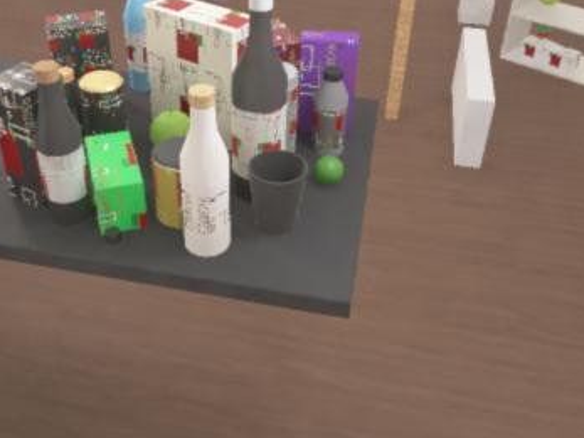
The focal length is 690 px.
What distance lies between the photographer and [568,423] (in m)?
1.514

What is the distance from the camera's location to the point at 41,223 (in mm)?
946

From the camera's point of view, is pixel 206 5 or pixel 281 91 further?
pixel 206 5

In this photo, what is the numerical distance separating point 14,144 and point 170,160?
22.6 centimetres

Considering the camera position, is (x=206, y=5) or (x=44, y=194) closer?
(x=44, y=194)

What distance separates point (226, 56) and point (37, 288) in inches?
39.20

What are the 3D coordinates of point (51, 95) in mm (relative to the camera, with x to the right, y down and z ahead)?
(-300, -154, 832)

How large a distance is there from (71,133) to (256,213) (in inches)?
10.48

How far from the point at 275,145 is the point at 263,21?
178mm

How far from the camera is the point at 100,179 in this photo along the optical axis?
0.902m

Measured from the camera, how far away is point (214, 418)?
1470 mm

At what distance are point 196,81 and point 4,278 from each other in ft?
3.192

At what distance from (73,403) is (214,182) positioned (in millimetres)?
854

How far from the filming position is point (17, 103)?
0.861m

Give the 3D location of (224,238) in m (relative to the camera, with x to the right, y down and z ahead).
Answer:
(-0.090, 0.025, 0.908)

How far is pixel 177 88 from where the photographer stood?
109.3 centimetres

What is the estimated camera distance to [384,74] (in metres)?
2.697

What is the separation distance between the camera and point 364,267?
6.058 feet

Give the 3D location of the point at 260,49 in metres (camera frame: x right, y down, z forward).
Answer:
(-0.042, -0.217, 0.871)

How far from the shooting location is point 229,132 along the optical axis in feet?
3.550
